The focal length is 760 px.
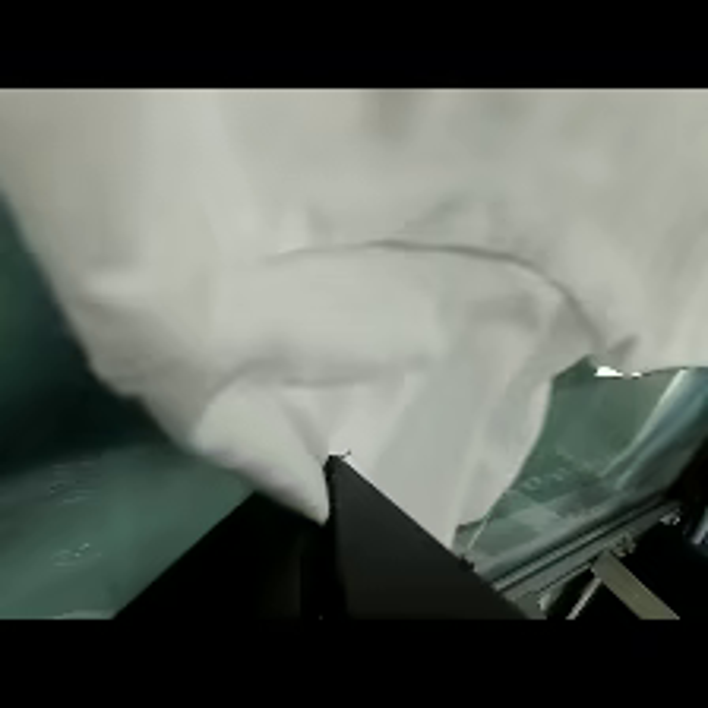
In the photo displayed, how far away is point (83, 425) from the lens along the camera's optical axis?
0.138 meters

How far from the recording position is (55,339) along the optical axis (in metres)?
0.122

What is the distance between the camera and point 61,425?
0.440 feet

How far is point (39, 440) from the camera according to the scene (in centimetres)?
13.3

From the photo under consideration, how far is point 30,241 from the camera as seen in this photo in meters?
0.110

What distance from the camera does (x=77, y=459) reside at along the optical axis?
0.142 meters

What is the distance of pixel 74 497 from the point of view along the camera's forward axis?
14.8cm

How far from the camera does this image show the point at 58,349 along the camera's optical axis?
0.407ft

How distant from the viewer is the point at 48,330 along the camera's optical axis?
0.120 meters

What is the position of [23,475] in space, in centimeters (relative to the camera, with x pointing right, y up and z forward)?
(-5.5, -2.0, 13.5)
